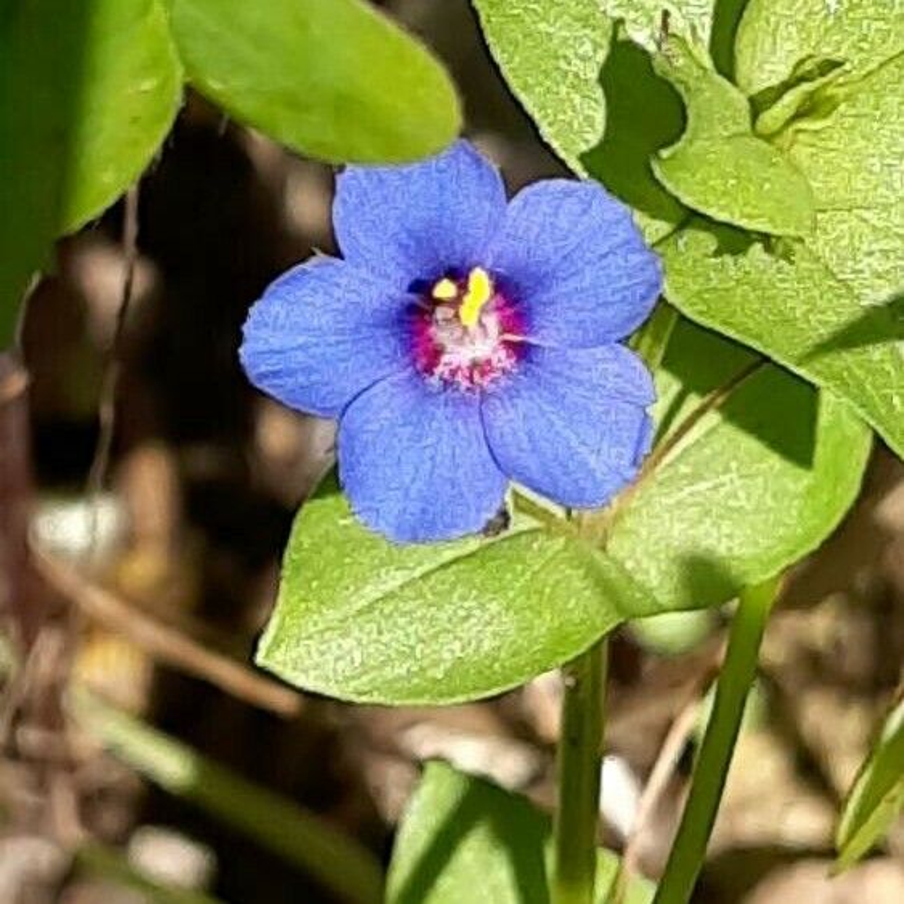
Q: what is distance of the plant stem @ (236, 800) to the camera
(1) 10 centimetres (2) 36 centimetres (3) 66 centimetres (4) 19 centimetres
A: (1) 10 centimetres
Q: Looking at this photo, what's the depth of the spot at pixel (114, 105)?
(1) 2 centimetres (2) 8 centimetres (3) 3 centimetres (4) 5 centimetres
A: (2) 8 centimetres
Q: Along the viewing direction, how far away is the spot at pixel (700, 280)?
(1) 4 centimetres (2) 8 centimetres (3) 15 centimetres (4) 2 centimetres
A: (2) 8 centimetres
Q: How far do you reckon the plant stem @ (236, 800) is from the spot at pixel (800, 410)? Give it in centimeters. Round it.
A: 3 centimetres
